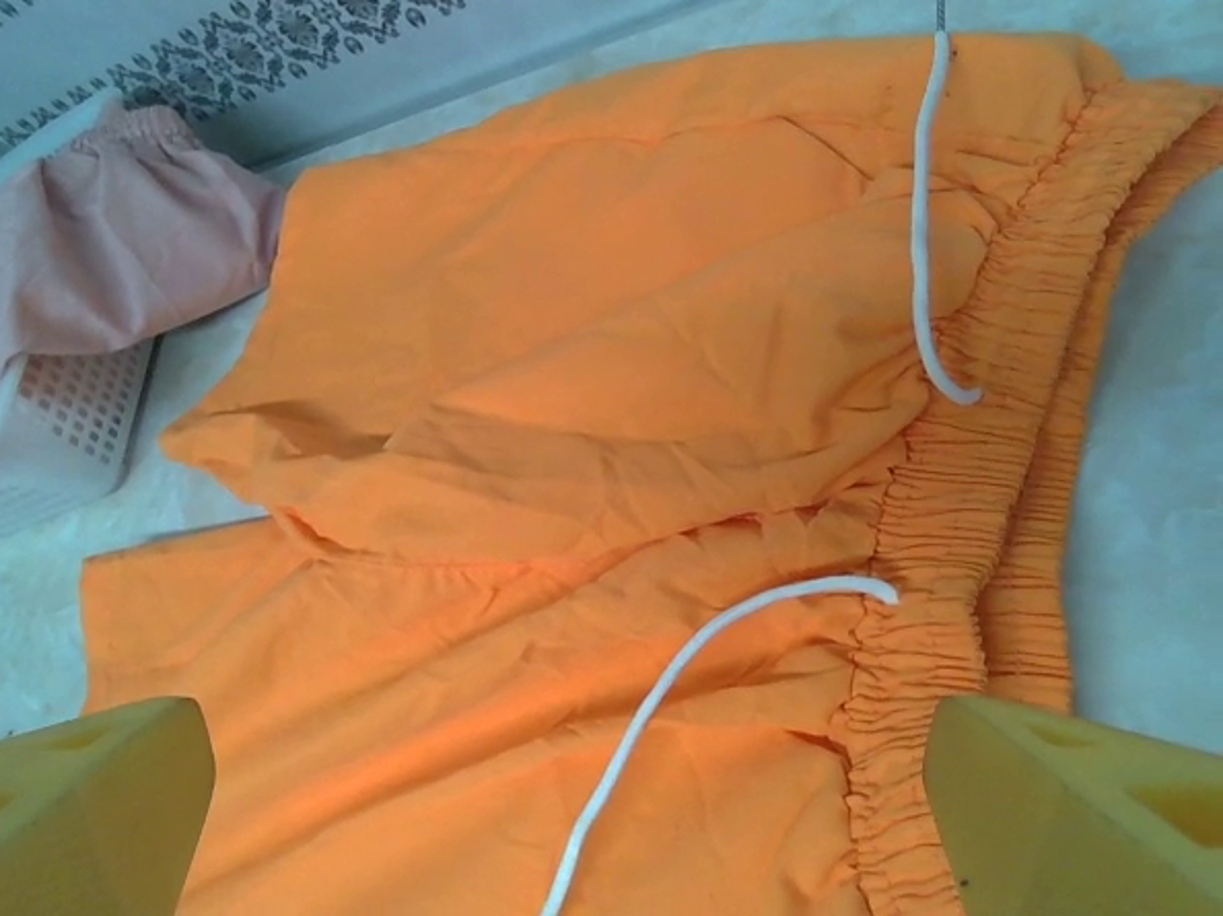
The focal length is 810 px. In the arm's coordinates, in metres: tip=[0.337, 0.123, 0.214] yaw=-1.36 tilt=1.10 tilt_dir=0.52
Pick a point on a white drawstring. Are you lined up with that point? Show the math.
White drawstring: at (841, 583)
Spot straight below the gripper: (890, 851)
Error right in the image ≈ 0.000 m
Error up in the image ≈ 0.079 m
Image right, in the arm's axes = (cos(yaw), sin(yaw)) = (cos(-1.36), sin(-1.36)) = (0.209, -0.978)
Image up, in the arm's axes = (-sin(yaw), cos(yaw)) = (0.978, 0.209)
Move = error right * image right + error up * image up = 0.000 * (0.209, -0.978) + 0.079 * (0.978, 0.209) = (0.077, 0.017) m
New position = tip + move = (0.337, 0.123) + (0.077, 0.017) = (0.414, 0.140) m
Length of the move = sqrt(0.077^2 + 0.017^2) = 0.079 m
Lined up (within 0.02 m)? 0.079 >= 0.02, so no
